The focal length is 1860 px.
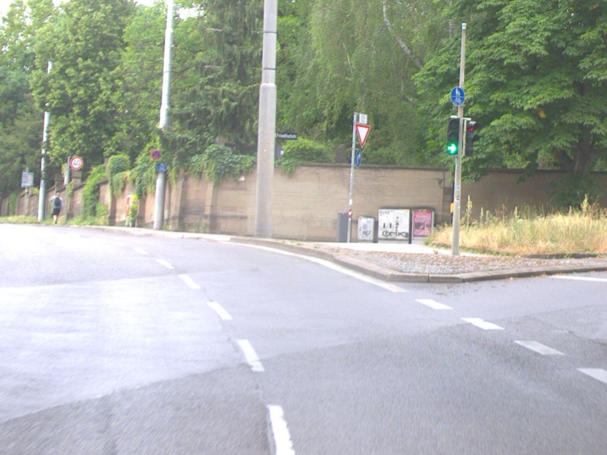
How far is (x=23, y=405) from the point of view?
545 inches

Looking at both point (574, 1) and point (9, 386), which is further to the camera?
point (574, 1)

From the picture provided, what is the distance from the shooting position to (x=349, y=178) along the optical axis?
6777 centimetres

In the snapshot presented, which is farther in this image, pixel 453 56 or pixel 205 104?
pixel 205 104

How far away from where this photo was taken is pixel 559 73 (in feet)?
197

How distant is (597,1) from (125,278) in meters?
34.8

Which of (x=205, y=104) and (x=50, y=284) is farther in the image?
(x=205, y=104)

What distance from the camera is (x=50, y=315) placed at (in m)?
21.6

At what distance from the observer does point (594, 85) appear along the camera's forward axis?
68496 mm

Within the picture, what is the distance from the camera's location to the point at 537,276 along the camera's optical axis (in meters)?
31.4

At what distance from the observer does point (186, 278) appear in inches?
1145

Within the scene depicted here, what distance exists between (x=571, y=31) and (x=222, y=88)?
15.4 m

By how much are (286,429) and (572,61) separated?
4878 cm

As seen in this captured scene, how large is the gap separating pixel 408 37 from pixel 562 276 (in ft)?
117

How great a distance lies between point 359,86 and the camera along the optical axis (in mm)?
67349

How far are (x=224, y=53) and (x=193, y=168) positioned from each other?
4854 mm

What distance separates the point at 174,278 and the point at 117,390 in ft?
45.0

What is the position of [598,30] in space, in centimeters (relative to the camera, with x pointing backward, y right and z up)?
(-5923, 940, 625)

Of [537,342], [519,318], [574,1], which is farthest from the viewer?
[574,1]

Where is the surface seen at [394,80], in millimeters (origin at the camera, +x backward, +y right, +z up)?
(-68447, 3324, 5369)

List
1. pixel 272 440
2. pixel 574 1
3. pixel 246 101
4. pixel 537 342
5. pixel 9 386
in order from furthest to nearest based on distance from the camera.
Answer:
pixel 246 101 > pixel 574 1 > pixel 537 342 > pixel 9 386 > pixel 272 440

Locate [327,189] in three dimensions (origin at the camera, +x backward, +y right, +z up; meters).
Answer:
(-67.95, 0.89, 1.37)

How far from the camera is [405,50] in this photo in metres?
66.1
